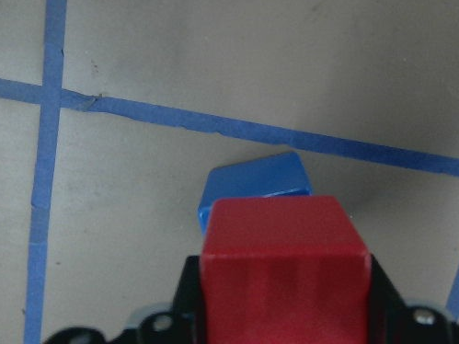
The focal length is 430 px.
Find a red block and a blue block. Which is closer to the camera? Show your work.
Red block: pixel (285, 260), depth ≈ 13.3 cm
Blue block: pixel (279, 174), depth ≈ 19.6 cm
Depths: 13.3 < 19.6
Closer: red block
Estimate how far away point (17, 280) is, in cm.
24.3
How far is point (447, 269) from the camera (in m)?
0.239
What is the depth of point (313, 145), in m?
0.223
